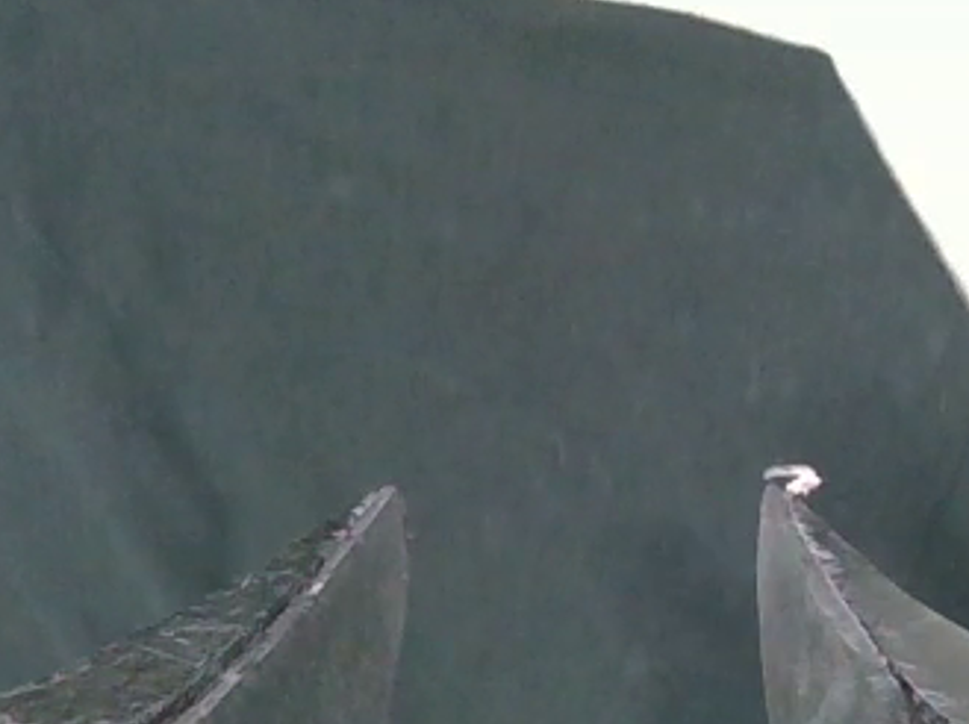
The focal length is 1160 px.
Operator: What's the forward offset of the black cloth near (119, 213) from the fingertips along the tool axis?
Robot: 108 millimetres.
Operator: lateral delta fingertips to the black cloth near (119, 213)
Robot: 106 millimetres left.
